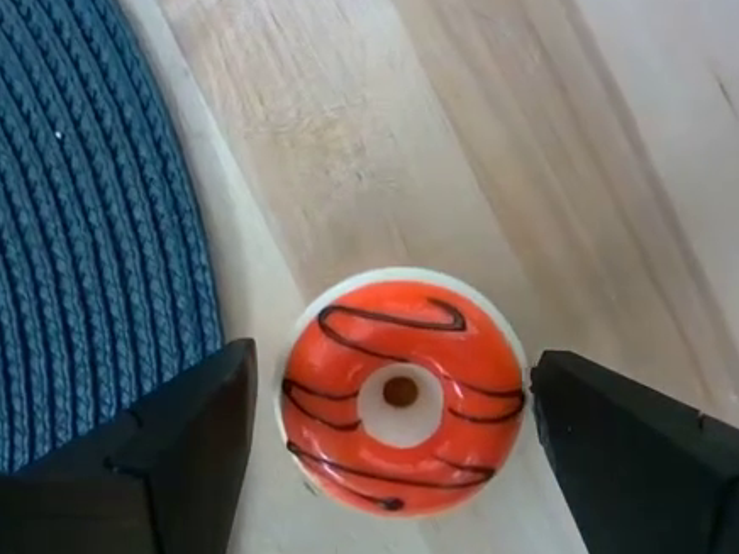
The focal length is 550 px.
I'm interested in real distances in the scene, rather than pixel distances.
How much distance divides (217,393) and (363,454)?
35 mm

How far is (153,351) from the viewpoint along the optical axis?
11.6 cm

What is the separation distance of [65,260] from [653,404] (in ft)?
0.371

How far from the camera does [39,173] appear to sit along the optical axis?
0.113 metres

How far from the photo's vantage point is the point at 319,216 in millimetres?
118

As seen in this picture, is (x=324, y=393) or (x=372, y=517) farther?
(x=372, y=517)

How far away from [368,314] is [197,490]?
0.043 m

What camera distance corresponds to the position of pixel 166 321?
0.379 ft

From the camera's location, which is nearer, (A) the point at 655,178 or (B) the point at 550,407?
(B) the point at 550,407

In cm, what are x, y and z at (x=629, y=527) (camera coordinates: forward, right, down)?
(7.6, 3.6, 3.5)

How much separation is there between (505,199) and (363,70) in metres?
0.041

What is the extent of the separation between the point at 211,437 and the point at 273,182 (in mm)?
59

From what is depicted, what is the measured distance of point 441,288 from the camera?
103 millimetres

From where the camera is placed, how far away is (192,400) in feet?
0.244

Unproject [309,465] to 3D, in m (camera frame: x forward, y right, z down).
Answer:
(0.104, -0.011, 0.036)

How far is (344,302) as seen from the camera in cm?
10.2

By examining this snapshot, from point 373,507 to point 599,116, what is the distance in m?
0.092

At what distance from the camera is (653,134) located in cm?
11.7

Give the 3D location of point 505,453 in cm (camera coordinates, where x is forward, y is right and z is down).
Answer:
(10.4, 2.5, 3.3)

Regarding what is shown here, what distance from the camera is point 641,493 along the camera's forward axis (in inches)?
2.91
